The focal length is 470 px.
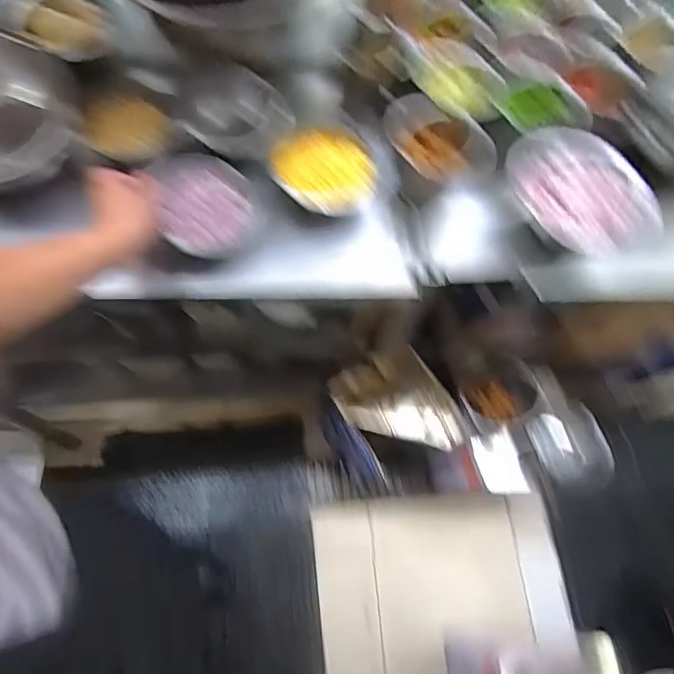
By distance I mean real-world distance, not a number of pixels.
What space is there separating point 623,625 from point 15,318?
6.057 ft

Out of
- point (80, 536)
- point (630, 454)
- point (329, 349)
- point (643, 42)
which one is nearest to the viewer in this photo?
point (643, 42)

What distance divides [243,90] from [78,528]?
3.970ft

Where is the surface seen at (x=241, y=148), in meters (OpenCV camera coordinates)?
(-0.144, -0.281, 0.701)

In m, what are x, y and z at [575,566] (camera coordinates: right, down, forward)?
(0.829, 0.809, 1.723)

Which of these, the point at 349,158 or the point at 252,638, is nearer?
the point at 349,158

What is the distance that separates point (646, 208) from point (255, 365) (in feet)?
3.110

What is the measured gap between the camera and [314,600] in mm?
1346

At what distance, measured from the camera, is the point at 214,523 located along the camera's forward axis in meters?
1.386

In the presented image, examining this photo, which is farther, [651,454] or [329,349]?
[651,454]

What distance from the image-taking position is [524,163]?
71.8 centimetres

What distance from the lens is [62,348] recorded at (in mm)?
941

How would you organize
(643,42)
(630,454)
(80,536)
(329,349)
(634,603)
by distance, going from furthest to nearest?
(630,454) → (634,603) → (80,536) → (329,349) → (643,42)

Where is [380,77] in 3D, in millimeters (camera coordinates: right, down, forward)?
(71, -436, 811)

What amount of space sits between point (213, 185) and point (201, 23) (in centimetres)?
23.2

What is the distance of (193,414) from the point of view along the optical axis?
1.398 m

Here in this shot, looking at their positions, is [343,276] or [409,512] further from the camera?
[409,512]

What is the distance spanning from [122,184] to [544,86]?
2.081ft

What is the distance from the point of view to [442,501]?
1.418 metres

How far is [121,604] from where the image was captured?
0.857 m

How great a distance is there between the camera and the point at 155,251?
60.4cm

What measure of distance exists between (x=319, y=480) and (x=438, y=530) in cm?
37.0

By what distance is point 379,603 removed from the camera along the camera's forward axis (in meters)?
1.338
